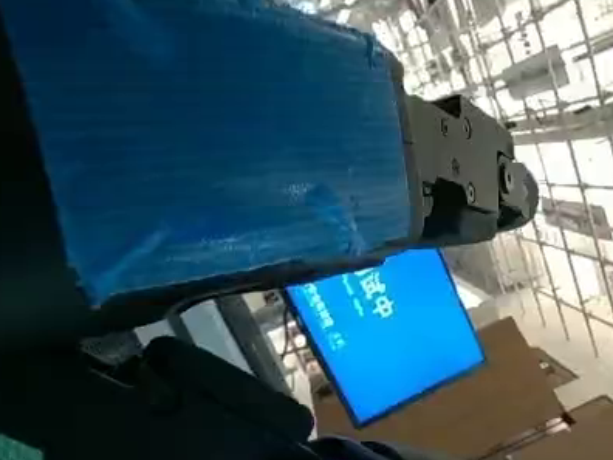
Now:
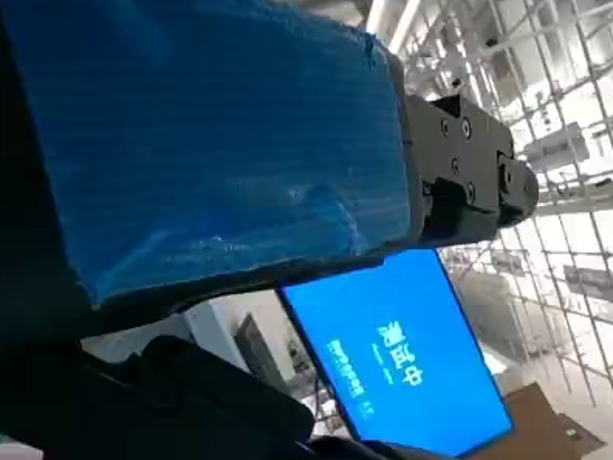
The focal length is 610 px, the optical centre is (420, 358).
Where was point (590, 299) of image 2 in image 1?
[566, 232]
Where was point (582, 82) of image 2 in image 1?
[564, 1]
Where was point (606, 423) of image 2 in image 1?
[578, 356]
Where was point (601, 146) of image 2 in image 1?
[581, 70]
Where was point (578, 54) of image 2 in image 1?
out of view
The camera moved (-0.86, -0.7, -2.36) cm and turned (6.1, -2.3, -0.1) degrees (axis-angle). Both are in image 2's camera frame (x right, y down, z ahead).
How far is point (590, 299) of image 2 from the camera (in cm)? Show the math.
Match in image 1: (566, 232)
Lens distortion: small
Corrected for the turn = (566, 232) rotated by (-6.1, 2.3, 0.1) degrees = (590, 298)
Shift in y = 298 - 299 = -1 px, too small to triangulate
Depth ≈ 495.3 cm
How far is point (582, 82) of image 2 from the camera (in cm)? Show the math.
Match in image 1: (564, 1)
Lens distortion: small
Corrected for the turn = (564, 1) rotated by (-6.1, 2.3, 0.1) degrees = (582, 81)
Shift in y = 81 - 82 = -1 px, too small to triangulate
Depth ≈ 394.1 cm
